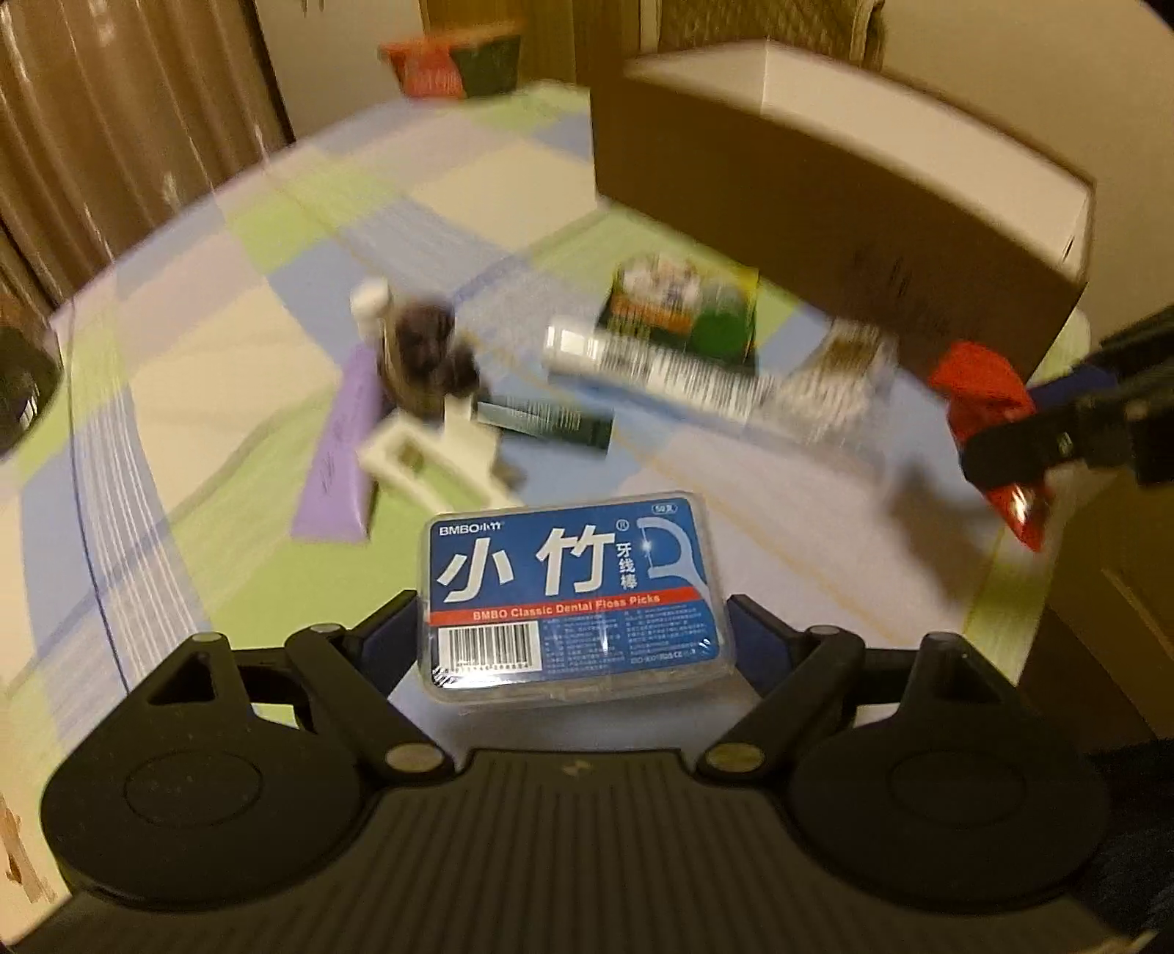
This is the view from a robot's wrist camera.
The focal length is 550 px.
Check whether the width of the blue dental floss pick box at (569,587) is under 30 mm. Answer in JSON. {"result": false}
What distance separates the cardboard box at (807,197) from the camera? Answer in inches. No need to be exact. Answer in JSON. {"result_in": 10}
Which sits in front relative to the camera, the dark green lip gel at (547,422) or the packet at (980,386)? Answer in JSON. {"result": "packet"}
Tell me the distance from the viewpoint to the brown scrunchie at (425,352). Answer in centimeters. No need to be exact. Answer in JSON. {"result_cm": 26}
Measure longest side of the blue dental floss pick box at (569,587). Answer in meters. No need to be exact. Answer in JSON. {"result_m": 0.08}
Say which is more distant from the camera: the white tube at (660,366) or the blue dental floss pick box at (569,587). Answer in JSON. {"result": "white tube"}
